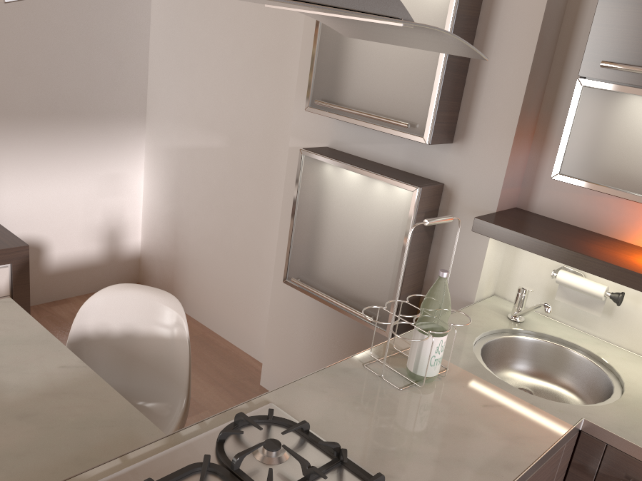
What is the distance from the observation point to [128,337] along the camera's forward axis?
219 cm

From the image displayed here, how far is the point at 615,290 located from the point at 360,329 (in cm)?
105

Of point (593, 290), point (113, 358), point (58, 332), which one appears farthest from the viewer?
point (58, 332)

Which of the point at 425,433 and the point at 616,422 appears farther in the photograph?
the point at 616,422

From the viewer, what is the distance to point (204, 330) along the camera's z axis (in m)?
3.72

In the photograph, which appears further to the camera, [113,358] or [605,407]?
[113,358]

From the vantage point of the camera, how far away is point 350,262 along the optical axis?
8.18ft

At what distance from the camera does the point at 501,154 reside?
216cm

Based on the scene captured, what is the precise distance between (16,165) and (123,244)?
0.86 metres

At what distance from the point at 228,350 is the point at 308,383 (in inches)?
77.6

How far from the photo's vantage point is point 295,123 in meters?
2.81

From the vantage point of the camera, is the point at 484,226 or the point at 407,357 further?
the point at 484,226

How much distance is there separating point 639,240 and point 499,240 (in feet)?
1.48

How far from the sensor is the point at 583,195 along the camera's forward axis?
84.1 inches

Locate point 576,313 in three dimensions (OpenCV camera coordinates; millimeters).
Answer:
(900, 258, 2212)

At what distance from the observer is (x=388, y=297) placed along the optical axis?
2384mm

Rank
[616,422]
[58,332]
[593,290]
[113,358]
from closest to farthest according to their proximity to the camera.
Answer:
[616,422]
[593,290]
[113,358]
[58,332]

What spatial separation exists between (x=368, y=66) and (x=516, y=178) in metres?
0.67

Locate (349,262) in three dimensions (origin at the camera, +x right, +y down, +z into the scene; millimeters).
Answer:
(113, 86, 2494)

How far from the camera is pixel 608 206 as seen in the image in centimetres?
209

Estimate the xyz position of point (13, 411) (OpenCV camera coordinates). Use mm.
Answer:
(-780, 435, 1612)

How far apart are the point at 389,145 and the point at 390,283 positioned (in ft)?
1.78

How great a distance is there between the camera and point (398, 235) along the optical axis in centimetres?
231
